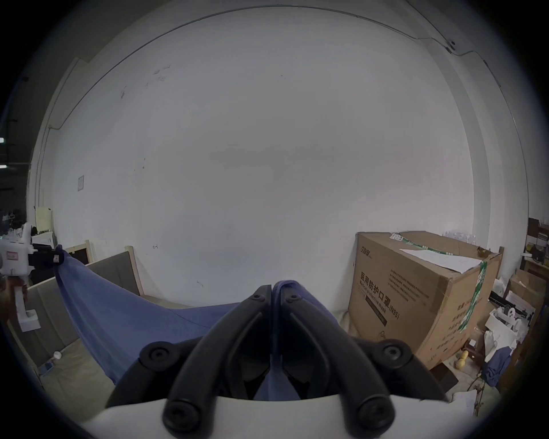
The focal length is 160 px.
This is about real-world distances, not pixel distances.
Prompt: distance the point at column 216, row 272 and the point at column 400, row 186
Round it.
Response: The direct distance between the point at column 216, row 272 and the point at column 400, row 186 works out to 1.20 m.

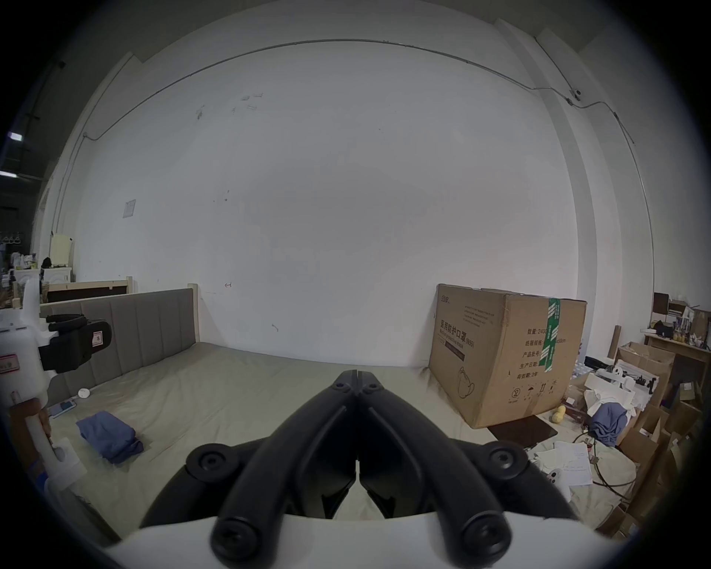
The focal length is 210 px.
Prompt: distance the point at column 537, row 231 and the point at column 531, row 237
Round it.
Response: The direct distance between the point at column 537, row 231 and the point at column 531, row 237 works out to 0.08 m.

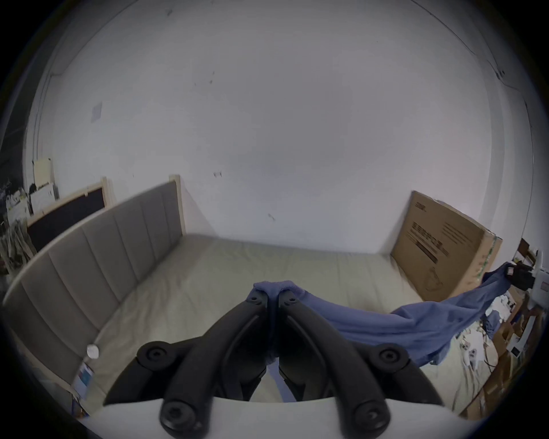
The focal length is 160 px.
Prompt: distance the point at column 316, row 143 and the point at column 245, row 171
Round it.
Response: The direct distance between the point at column 316, row 143 and the point at column 245, row 171 works out to 0.42 m.

